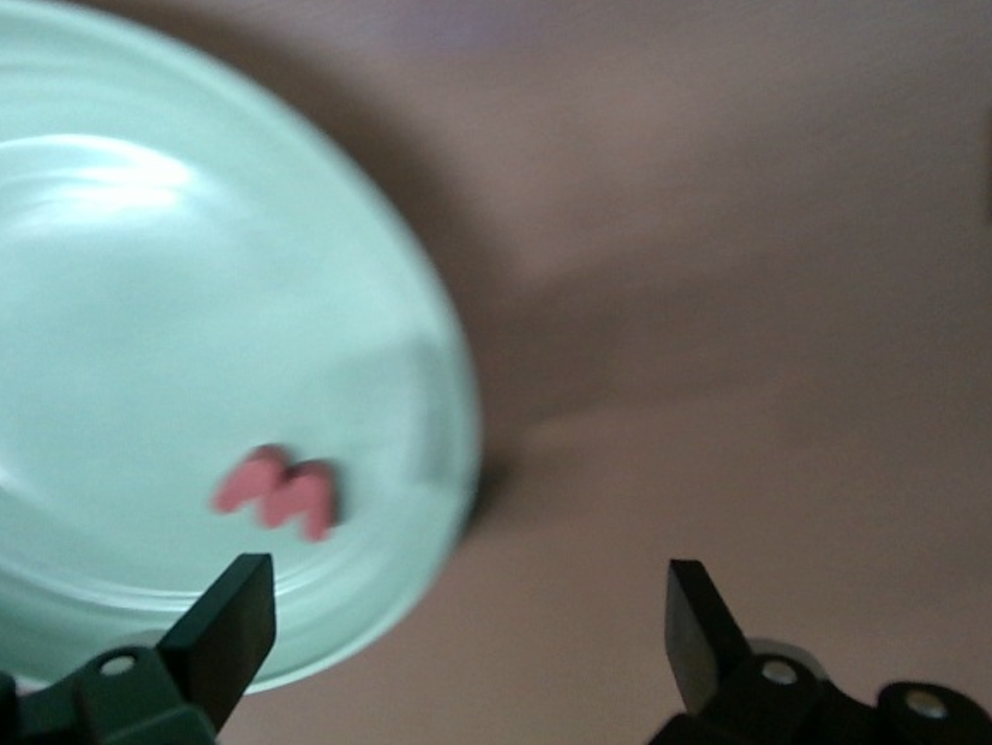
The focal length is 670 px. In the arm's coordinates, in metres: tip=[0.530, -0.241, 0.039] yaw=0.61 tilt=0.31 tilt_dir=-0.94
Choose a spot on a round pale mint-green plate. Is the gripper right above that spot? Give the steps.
Round pale mint-green plate: pixel (194, 289)
Spot straight below the gripper: (479, 482)
Offset right in the picture ≈ -0.072 m
Offset up in the picture ≈ 0.068 m
Picture right, in the arm's axes = (cos(yaw), sin(yaw)) = (cos(0.61), sin(0.61)) = (0.820, 0.573)
Picture up, in the arm's axes = (-sin(yaw), cos(yaw)) = (-0.573, 0.820)
Move = offset right × picture right + offset up × picture up = -0.072 × (0.820, 0.573) + 0.068 × (-0.573, 0.820) = (-0.098, 0.015) m
Target = tip + move = (0.530, -0.241) + (-0.098, 0.015) = (0.432, -0.226) m
Distance to move = √((-0.098)² + 0.015²) = 0.099 m
Lined up (within 0.02 m)? 0.099 ≥ 0.02, so no
